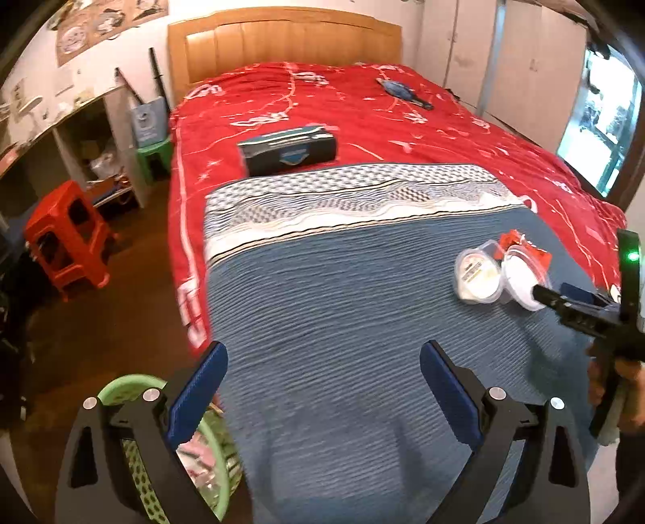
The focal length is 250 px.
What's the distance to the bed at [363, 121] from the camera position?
61.9 centimeters
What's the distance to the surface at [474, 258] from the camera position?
25.3 centimeters
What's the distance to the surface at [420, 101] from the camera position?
98.9 centimeters
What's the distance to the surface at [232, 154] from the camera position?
47.3 centimeters
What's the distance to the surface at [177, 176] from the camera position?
48.9 centimeters
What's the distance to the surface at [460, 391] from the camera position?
7.1 centimeters
